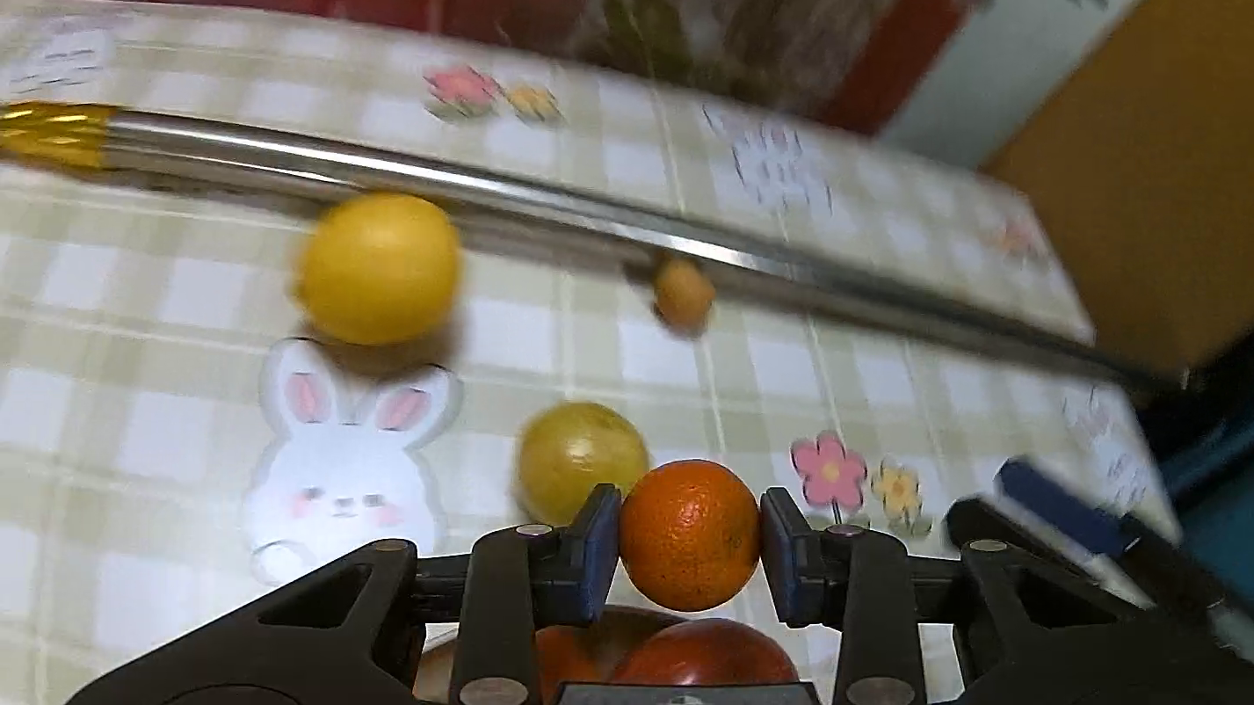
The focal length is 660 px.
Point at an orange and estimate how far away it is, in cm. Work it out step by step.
Location: (687, 518)
Edge pixels: (689, 461), (689, 611)
Size in the image = 611 − 461 = 150 px
True size ≈ 3.2 cm
Depth = focal length × true size / size in the image = 660 × 3.2 / 150 = 14.1 cm
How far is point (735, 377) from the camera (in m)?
0.280
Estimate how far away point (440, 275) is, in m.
0.204
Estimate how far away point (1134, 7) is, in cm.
42.7
